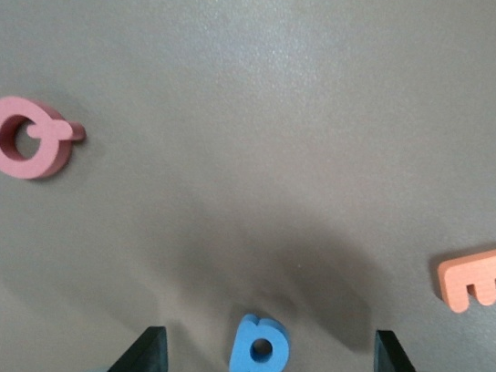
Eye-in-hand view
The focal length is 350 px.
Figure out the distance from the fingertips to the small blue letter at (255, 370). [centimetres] 1.5
